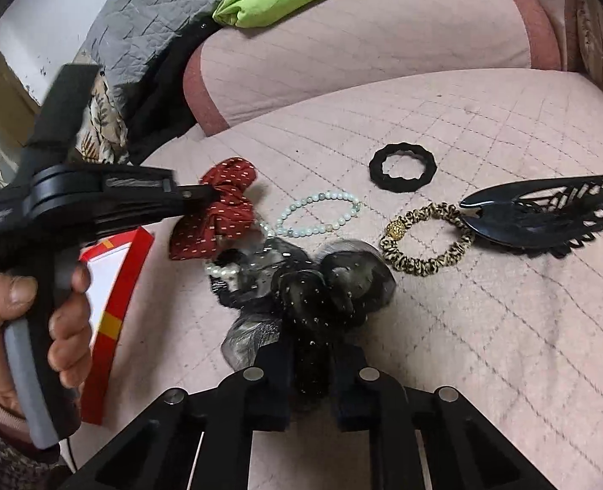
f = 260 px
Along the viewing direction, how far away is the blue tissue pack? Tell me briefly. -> The camera can't see the blue tissue pack from here.
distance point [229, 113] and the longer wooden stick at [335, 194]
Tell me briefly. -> I can't see the longer wooden stick here.
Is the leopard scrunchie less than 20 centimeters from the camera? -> yes
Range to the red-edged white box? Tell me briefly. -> From the viewpoint of this photo, the red-edged white box is 25.4 centimeters away.
